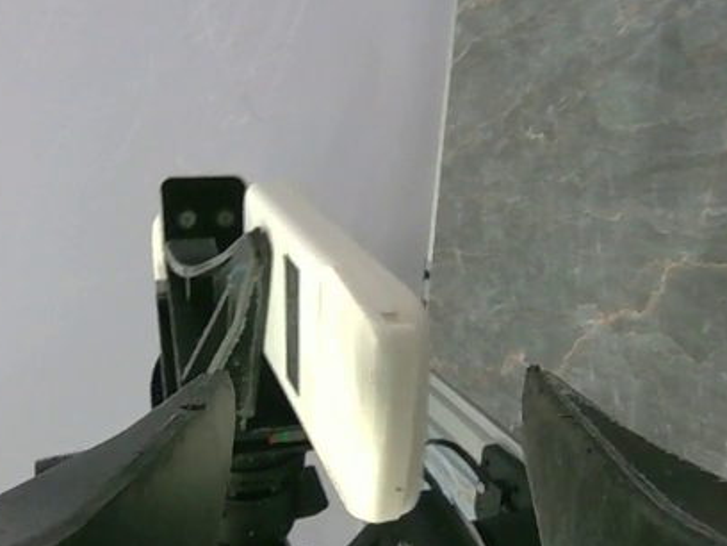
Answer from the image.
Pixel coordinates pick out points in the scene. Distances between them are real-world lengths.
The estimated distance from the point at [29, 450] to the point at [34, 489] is 664 millimeters.
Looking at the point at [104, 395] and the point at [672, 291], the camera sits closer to the point at [672, 291].
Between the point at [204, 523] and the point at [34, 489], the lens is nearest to the point at [34, 489].
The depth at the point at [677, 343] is 435 millimeters.
